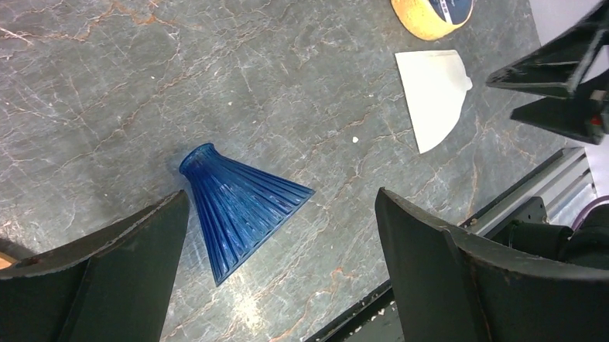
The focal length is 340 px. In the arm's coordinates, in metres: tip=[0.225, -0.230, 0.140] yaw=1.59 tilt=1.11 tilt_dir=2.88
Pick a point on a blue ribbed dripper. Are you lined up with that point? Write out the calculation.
Blue ribbed dripper: at (243, 203)
Spot straight below the gripper: (226, 202)
Offset right in the image ≈ 0.009 m
Offset up in the image ≈ 0.000 m
Image right, in the arm's axes = (cos(yaw), sin(yaw)) = (cos(1.59), sin(1.59)) = (-0.019, 1.000)
Image up, in the arm's axes = (-sin(yaw), cos(yaw)) = (-1.000, -0.019)
Move = offset right × image right + offset up × image up = 0.009 × (-0.019, 1.000) + 0.000 × (-1.000, -0.019) = (0.000, 0.009) m
New position = tip + move = (0.225, -0.230) + (0.000, 0.009) = (0.225, -0.221) m
Length of the move = √(0.000² + 0.009²) = 0.009 m
Lined up (within 0.02 m)? 0.009 < 0.02, so yes
